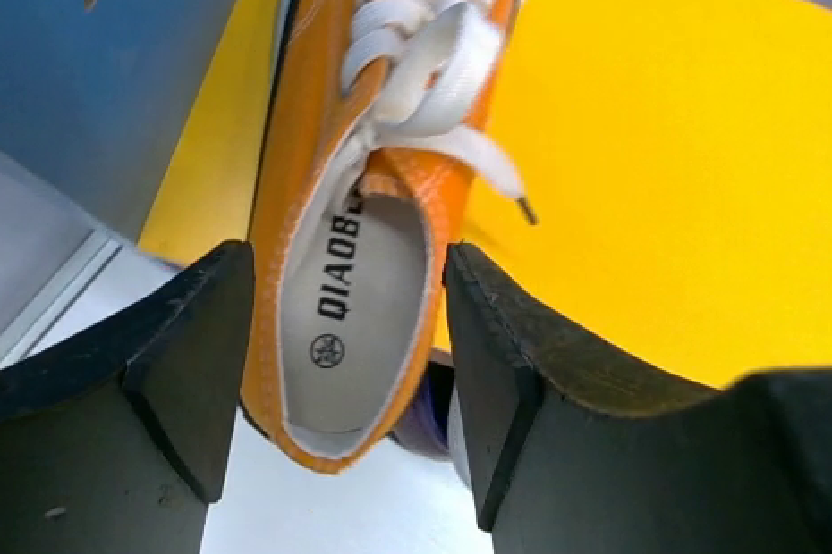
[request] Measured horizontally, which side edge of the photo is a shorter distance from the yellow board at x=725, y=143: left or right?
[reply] right
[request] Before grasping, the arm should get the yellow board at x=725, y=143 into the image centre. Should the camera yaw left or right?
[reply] right
